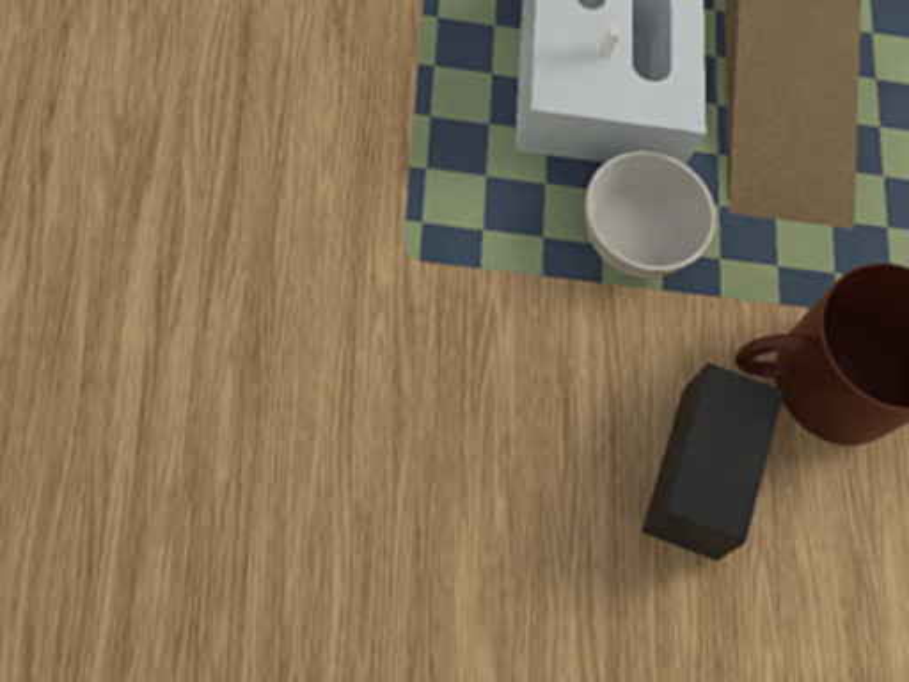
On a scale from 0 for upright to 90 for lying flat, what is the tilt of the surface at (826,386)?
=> 1°
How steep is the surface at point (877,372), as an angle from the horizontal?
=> 0°
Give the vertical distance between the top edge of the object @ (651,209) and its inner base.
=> 0.028 meters
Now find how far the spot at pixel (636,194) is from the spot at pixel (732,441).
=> 0.188 meters
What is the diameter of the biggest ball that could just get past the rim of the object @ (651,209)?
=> 0.078 meters
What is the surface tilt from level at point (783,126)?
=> 11°
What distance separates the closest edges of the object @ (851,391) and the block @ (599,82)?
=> 0.124 meters
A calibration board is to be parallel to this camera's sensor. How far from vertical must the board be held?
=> 67°
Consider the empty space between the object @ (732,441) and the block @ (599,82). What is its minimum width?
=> 0.153 meters
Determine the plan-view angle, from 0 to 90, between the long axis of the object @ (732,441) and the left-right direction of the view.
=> 71°
